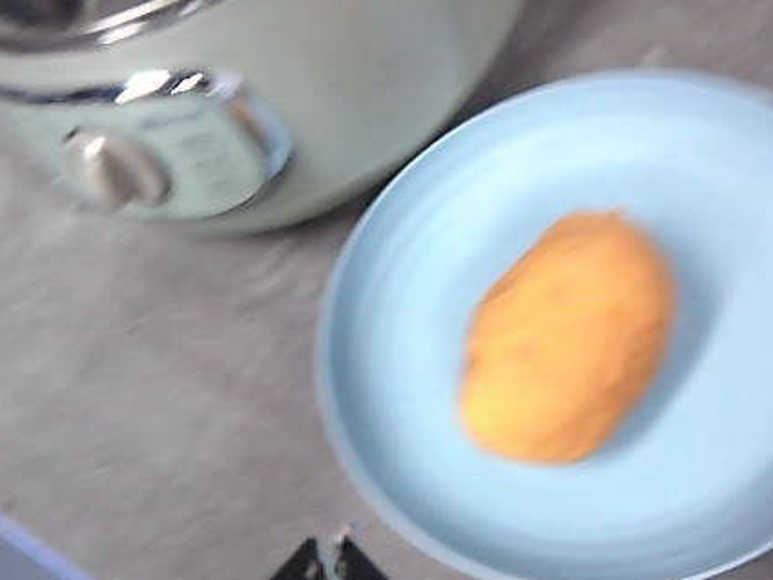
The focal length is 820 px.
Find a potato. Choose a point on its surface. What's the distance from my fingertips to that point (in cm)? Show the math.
Where the fingertips would meet: at (327, 559), depth ≈ 13.4 cm
Potato: at (571, 331), depth ≈ 26.1 cm
Ahead = object depth − fingertip depth = 26.1 − 13.4 = 12.7 cm
Right of the fingertips ≈ 7.7 cm
Down from the fingertips ≈ -4.8 cm
Distance = √(ahead² + right² + down²) = √(12.7² + 7.7² + (-4.8)²) = 15.6 cm
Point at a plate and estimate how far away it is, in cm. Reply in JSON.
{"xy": [764, 411], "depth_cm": 28.3}
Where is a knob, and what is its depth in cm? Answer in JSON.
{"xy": [108, 165], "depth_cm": 30.9}
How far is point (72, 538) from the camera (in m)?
0.367
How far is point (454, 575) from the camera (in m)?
0.303
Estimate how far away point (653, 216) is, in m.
0.321
